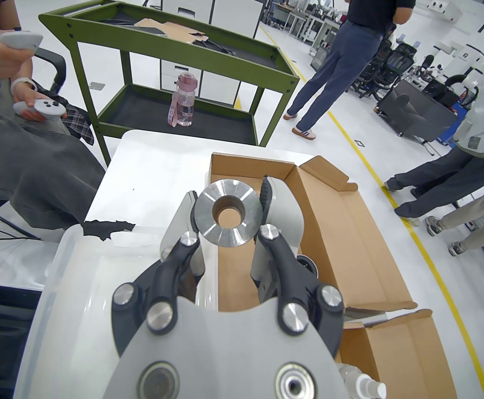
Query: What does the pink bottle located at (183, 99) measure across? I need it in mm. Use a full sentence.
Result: The pink bottle located at (183, 99) measures 96 millimetres across.
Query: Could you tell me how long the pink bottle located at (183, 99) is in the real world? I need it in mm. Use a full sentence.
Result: The actual length of the pink bottle located at (183, 99) is close to 220 millimetres.
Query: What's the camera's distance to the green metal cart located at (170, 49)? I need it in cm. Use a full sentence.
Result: Seen from the camera, the green metal cart located at (170, 49) lies at a depth of 47.3 centimetres.
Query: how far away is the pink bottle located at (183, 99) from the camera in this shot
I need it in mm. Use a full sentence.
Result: In camera coordinates, the pink bottle located at (183, 99) has a depth of 757 millimetres.
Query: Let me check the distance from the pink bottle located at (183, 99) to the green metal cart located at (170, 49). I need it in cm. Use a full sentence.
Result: distance from the pink bottle located at (183, 99) to the green metal cart located at (170, 49) is roughly 28.8 centimetres
